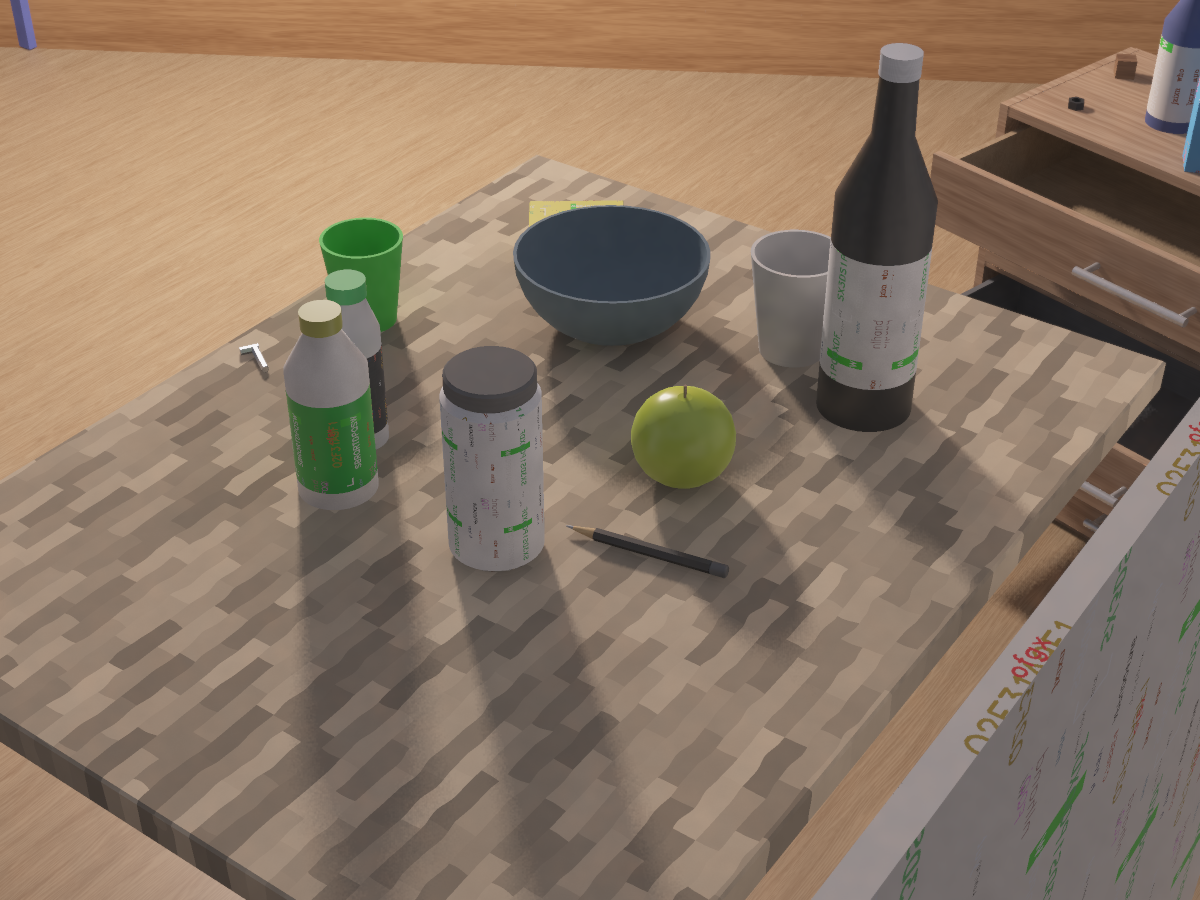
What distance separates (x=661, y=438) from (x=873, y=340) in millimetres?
186

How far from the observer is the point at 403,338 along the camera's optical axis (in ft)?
4.878

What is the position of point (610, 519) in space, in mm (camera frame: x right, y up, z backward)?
(8, -51, -1287)

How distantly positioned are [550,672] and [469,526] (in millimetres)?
124

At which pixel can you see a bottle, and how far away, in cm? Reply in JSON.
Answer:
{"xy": [879, 262], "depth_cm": 128.8}

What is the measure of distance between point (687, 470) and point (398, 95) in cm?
247.3

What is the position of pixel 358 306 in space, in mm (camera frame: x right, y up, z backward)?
(-178, 106, -1290)

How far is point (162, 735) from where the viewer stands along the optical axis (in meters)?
1.108

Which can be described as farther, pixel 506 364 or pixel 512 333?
pixel 512 333

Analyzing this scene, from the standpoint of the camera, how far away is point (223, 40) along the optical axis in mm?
3733

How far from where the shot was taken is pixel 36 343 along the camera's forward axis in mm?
2824

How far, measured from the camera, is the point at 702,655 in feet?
3.834

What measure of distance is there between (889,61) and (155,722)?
0.667m

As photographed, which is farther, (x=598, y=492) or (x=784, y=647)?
(x=598, y=492)

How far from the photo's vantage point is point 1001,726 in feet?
2.654

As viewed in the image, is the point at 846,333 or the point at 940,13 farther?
the point at 940,13

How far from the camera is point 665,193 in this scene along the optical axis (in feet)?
10.647

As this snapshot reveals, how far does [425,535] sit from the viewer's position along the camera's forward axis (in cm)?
127.1
